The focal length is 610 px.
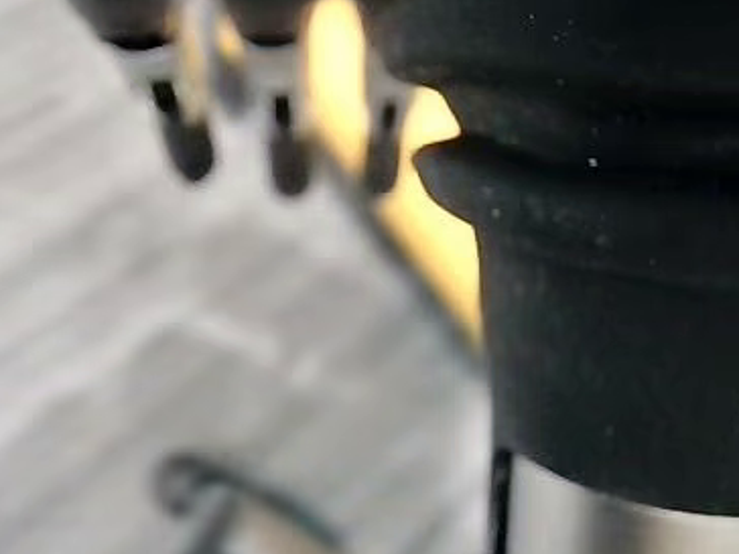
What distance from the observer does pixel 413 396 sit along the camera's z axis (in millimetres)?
586

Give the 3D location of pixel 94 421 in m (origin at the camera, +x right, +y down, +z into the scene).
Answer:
(-0.232, 0.121, 0.491)

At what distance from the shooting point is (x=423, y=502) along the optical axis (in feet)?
1.85

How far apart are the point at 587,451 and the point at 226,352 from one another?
47.5cm

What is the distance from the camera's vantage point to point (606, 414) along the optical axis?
0.09 meters

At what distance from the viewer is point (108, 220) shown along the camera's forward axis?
1.774ft

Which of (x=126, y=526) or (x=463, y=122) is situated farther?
(x=126, y=526)

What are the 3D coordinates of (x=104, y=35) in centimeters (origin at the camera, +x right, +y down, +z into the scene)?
(-4.6, -4.2, 10.4)

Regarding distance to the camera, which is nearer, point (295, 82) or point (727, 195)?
point (727, 195)

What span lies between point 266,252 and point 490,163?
1.682 ft

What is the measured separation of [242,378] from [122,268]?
146 mm

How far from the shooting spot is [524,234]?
78mm

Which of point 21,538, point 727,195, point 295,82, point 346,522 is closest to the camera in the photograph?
point 727,195

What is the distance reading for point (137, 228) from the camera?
0.55 metres

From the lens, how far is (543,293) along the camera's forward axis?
0.09 m

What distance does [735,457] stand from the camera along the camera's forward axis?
83mm

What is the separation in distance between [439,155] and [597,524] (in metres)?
0.07

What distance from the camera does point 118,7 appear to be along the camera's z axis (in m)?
0.09

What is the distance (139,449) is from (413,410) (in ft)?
0.83

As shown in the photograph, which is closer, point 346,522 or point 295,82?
point 295,82

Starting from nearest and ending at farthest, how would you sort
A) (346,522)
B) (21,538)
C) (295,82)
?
(295,82)
(21,538)
(346,522)

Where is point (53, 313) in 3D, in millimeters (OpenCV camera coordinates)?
(-273, 31, 504)

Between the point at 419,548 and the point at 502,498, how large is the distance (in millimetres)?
479
